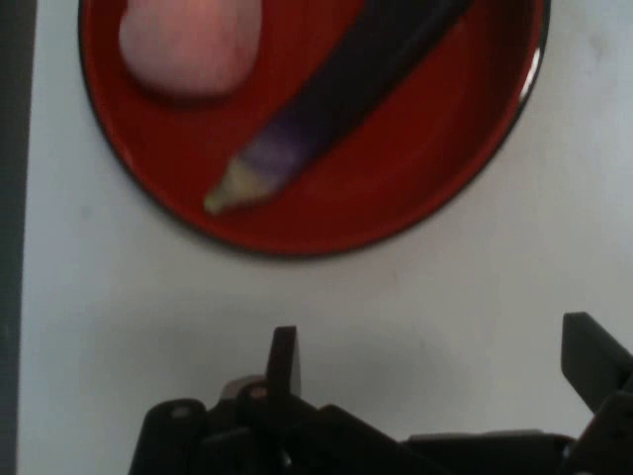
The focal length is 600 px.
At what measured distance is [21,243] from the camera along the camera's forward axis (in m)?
0.361

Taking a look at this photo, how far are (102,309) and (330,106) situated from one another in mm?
180

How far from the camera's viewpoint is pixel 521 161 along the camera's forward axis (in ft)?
1.034

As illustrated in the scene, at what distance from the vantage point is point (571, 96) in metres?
0.310

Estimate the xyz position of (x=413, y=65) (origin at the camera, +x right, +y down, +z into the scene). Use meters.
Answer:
(0.050, -0.088, 0.310)

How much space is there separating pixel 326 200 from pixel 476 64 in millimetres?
105

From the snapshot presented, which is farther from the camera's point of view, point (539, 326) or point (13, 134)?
point (13, 134)

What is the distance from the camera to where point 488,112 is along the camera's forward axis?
305mm

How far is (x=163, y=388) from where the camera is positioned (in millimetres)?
352

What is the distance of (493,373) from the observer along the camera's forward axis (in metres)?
0.323

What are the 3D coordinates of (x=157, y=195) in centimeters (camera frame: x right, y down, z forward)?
(-8.4, -2.2, 31.7)

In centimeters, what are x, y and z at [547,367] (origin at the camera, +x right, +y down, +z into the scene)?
(12.2, 6.9, 31.9)

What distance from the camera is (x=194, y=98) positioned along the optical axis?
0.325 meters

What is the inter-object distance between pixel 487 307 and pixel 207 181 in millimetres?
167

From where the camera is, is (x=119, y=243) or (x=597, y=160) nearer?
(x=597, y=160)

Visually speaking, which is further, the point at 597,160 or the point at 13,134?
the point at 13,134

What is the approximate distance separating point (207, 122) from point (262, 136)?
0.038m

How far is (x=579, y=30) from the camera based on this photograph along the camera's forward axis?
0.308 meters

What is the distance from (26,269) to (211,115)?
147 mm

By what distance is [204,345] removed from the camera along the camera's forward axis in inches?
13.66

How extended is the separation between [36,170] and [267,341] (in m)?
0.170
